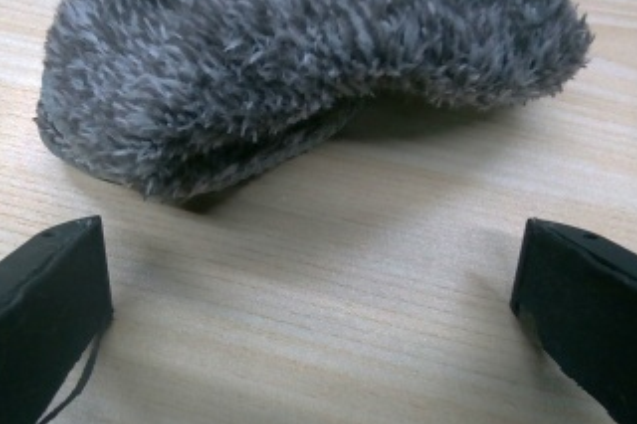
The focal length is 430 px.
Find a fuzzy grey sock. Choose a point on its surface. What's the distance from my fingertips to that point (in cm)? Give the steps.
Where the fingertips would meet: at (306, 230), depth ≈ 11.2 cm
Fuzzy grey sock: at (299, 64), depth ≈ 7.8 cm
Ahead = object depth − fingertip depth = 7.8 − 11.2 = -3.4 cm
Right of the fingertips ≈ -0.4 cm
Down from the fingertips ≈ -3.2 cm
Total distance = √(ahead² + right² + down²) = √((-3.4)² + (-0.4)² + (-3.2)²) = 4.7 cm
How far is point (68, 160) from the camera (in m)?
0.11
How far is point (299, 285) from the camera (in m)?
0.10
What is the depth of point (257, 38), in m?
0.08
